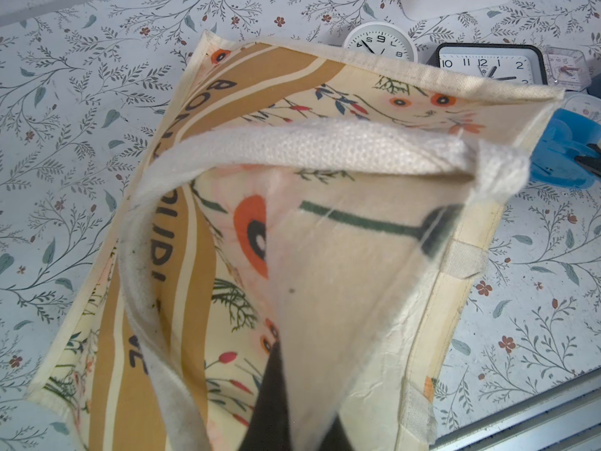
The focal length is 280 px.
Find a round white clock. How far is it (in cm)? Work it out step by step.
Pixel: (381, 39)
Edges: (350, 32), (414, 45)
Span in the image = sqrt((414 - 350)^2 + (45 - 32)^2) = 65 px
Physical span ≈ 9.1 cm
Distance from the camera = focal length * physical span / span in the image = 280 * 9.1 / 65 = 39.2 cm
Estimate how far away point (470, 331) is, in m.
0.347
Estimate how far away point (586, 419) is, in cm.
32.7
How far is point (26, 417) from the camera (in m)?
0.331
